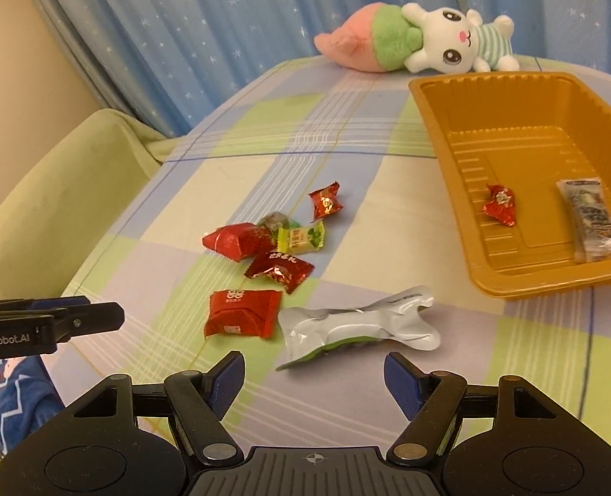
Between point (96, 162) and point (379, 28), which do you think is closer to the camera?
point (379, 28)

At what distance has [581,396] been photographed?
13.3 cm

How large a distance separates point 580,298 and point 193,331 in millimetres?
325

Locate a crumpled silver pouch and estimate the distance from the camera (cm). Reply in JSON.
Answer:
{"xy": [359, 327], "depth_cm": 19.9}

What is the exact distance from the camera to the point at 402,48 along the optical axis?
0.433 m

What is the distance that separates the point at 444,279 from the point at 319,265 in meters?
0.105

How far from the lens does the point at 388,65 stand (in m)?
0.471

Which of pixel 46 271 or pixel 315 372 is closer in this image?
pixel 315 372

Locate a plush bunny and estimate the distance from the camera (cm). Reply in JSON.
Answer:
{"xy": [446, 40], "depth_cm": 39.2}

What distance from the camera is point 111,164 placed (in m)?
1.153

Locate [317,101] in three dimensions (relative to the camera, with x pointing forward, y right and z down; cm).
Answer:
(50.6, 1.8, -24.6)

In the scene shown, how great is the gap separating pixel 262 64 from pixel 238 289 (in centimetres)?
83.3

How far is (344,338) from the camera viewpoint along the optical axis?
0.203 metres

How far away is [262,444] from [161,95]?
137.4 cm

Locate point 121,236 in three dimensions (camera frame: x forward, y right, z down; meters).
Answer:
(0.452, -0.287, -0.024)

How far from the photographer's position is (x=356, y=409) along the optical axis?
18.9 centimetres

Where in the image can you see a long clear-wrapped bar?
(592, 218)

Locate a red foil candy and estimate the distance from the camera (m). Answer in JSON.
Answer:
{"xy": [500, 205], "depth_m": 0.232}

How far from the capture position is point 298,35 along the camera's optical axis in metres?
0.729

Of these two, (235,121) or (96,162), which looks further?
(96,162)

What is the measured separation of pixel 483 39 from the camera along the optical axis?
14.93 inches
